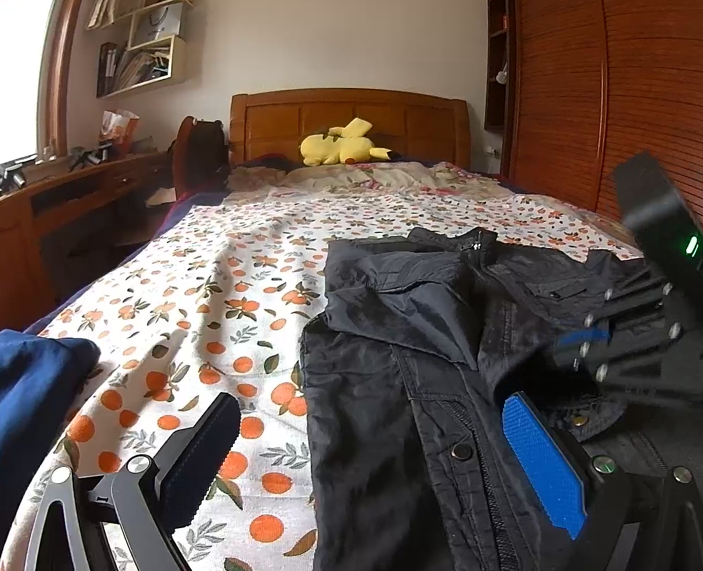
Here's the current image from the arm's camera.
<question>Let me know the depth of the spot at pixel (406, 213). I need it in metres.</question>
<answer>about 0.88 meters</answer>
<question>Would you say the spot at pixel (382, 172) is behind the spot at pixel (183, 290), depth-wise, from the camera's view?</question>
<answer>yes</answer>
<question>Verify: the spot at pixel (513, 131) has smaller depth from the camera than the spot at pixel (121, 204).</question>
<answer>no</answer>
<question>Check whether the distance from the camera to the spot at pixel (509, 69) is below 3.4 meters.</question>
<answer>yes</answer>
